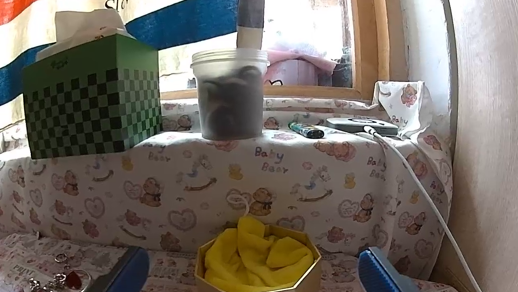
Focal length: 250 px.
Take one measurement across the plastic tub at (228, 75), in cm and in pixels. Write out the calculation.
Actual span ≈ 7.6 cm
Opposite edges: (197, 96), (263, 92)
Apparent span = √((263 − 197)² + (96 − 92)²) = 66 px
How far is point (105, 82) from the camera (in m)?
0.215
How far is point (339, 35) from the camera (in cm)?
41.2
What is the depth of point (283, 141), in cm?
26.7
